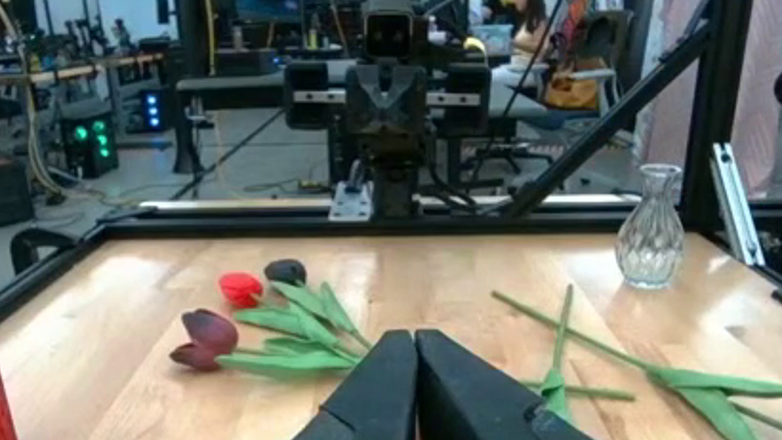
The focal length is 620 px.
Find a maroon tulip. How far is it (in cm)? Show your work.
Location: (212, 332)
Edge pixels: (196, 369), (215, 313)
Apparent size = √((215 − 196)² + (369 − 313)²) = 59 px
Physical size ≈ 4.4 cm
Distance = focal length × physical size ÷ apparent size = 620 × 4.4 ÷ 59 = 46.2 cm
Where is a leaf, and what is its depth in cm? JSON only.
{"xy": [708, 400], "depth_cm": 39.3}
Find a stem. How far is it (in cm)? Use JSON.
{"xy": [767, 420], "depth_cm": 38.3}
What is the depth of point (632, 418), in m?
0.396
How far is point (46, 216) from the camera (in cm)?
391.9
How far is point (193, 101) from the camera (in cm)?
138.3
